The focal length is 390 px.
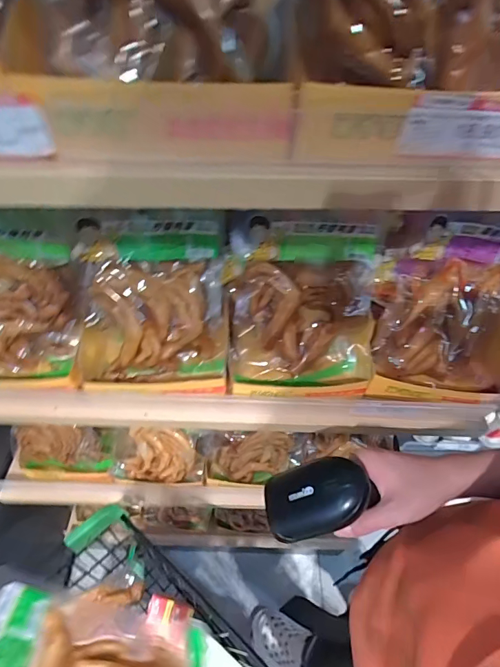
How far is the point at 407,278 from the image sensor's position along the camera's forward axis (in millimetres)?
509

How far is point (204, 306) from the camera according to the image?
51.2 centimetres

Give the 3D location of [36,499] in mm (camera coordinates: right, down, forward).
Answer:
(-433, 336, 779)

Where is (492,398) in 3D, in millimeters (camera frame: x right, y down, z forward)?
(308, 83, 490)

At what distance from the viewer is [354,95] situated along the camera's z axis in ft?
0.774

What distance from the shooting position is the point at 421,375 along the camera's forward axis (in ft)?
1.748

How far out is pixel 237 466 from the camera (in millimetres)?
739

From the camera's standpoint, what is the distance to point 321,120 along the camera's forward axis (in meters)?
0.250

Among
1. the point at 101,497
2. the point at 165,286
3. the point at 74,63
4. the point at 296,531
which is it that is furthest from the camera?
the point at 101,497

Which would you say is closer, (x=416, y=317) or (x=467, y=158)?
(x=467, y=158)

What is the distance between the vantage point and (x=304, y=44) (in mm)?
294

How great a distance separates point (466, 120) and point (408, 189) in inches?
2.02

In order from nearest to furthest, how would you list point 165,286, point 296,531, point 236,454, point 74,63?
point 74,63 → point 296,531 → point 165,286 → point 236,454

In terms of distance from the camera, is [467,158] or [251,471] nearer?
[467,158]

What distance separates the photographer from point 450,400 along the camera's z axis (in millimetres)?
505

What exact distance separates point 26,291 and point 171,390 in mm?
222

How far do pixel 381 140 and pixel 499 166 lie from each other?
3.64 inches

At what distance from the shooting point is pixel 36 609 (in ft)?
1.274

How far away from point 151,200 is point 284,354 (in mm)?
307

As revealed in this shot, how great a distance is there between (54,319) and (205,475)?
1.470 ft

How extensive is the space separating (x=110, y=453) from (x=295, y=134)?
27.30 inches

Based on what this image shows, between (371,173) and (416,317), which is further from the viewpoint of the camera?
(416,317)

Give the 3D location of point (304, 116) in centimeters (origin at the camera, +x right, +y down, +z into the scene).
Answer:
(3.5, -13.9, 24.6)
